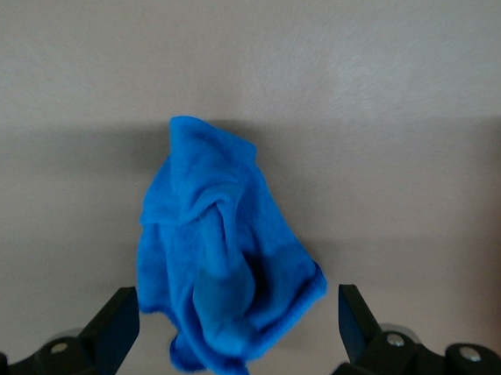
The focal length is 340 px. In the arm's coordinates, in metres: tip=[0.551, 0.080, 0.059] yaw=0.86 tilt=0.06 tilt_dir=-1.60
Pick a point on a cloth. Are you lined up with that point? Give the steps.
Cloth: at (225, 267)
Spot straight below the gripper: (238, 292)
Offset right in the picture ≈ -0.006 m
Offset up in the picture ≈ 0.016 m
Picture right, in the arm's axes = (cos(yaw), sin(yaw)) = (cos(0.86), sin(0.86)) = (0.652, 0.758)
Picture up, in the arm's axes = (-sin(yaw), cos(yaw)) = (-0.758, 0.652)
Move = offset right × picture right + offset up × picture up = -0.006 × (0.652, 0.758) + 0.016 × (-0.758, 0.652) = (-0.016, 0.006) m
Goal = tip + move = (0.551, 0.080) + (-0.016, 0.006) = (0.535, 0.086) m
Distance to move = √((-0.016)² + 0.006²) = 0.017 m
Lined up (within 0.02 m)? 0.017 < 0.02, so yes
